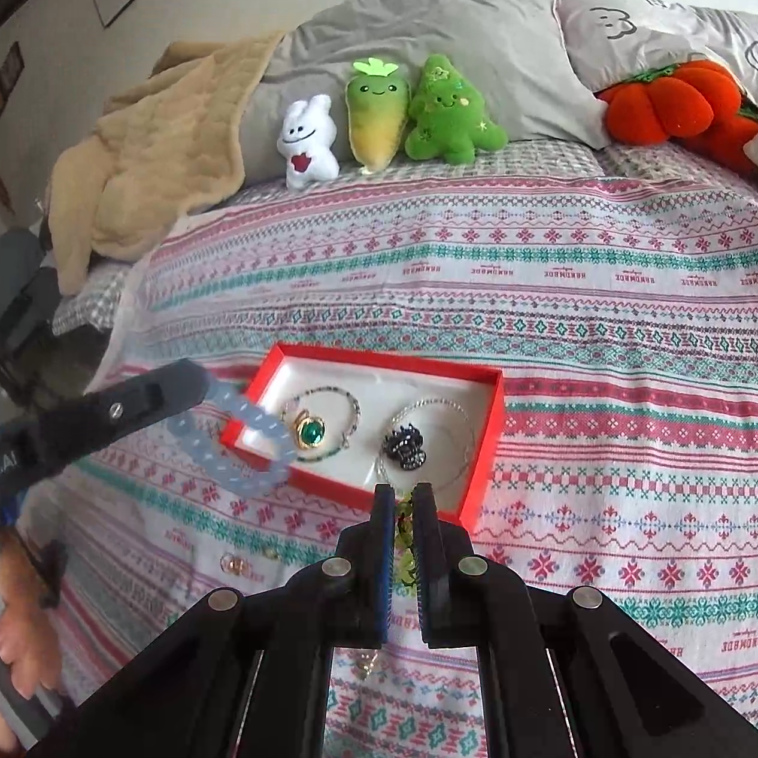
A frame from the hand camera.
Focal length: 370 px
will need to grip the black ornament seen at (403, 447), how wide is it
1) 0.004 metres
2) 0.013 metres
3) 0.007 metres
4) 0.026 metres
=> 4
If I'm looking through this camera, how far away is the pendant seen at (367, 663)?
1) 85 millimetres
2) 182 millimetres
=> 2
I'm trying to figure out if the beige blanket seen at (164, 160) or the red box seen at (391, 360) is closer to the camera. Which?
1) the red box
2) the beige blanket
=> 1
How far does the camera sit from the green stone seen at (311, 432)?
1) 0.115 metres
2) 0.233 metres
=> 2
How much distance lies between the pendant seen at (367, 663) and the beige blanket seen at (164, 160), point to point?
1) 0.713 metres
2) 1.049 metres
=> 2
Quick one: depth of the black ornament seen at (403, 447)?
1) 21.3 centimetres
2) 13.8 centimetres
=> 1
